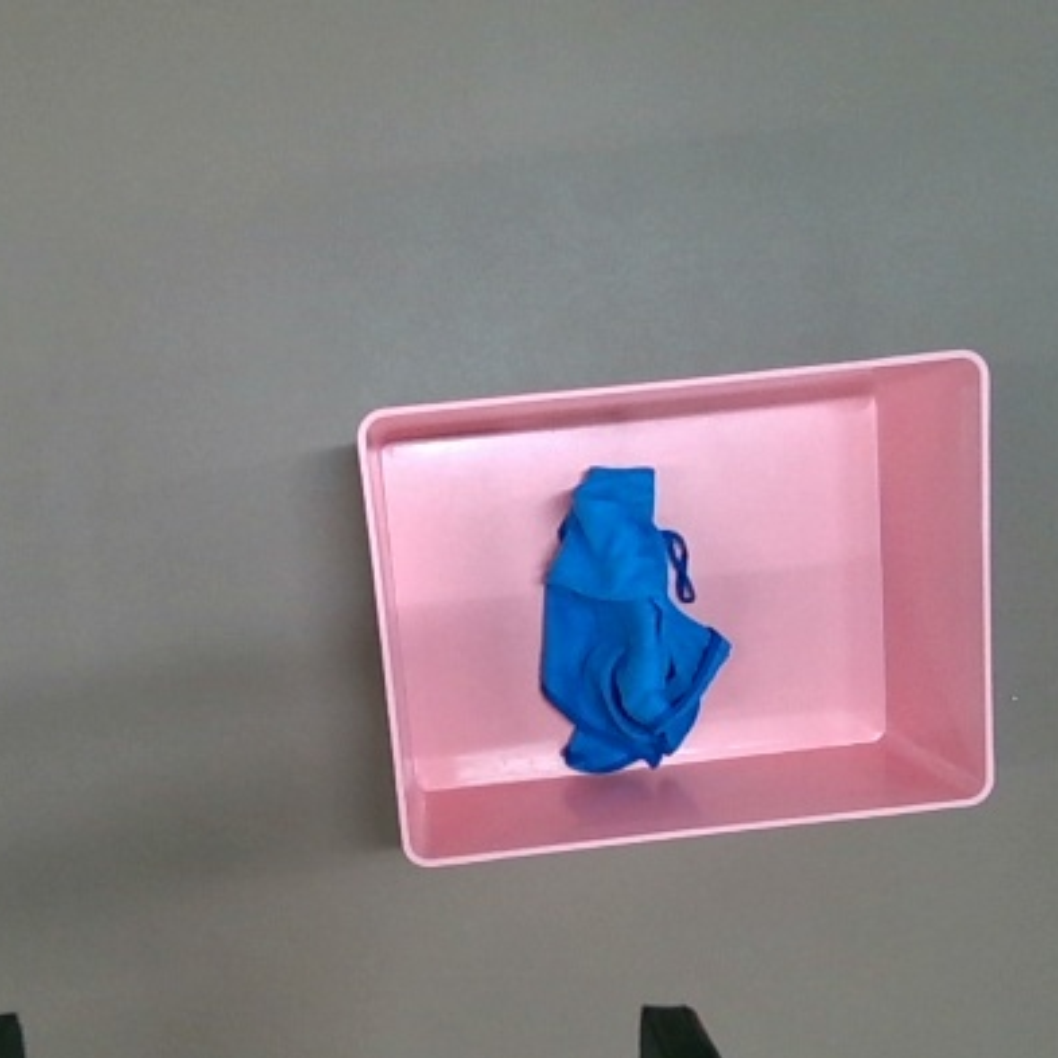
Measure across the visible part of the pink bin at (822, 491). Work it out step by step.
True size ≈ 33.5 cm
Edges: (384, 639), (987, 578)
Apparent size = sqrt((987 - 384)^2 + (639 - 578)^2) = 606 px
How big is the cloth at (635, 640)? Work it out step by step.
True size ≈ 17.3 cm
Edges: (635, 469), (635, 760)
Apparent size = 760 - 469 = 291 px
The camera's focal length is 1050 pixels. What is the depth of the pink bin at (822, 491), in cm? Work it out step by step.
Depth = focal length * true size / apparent size = 1050 * 33.5 / 606 = 58.0 cm
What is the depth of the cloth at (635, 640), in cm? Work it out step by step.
Depth = focal length * true size / apparent size = 1050 * 17.3 / 291 = 62.4 cm
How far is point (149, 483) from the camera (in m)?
0.617
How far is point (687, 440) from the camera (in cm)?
62.2
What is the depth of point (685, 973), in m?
0.676
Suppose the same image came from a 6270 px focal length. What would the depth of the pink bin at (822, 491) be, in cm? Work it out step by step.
Depth = focal length * true size / apparent size = 6270 * 33.5 / 606 = 346.6 cm
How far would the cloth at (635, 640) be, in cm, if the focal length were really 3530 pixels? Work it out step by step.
Depth = focal length * true size / apparent size = 3530 * 17.3 / 291 = 209.9 cm
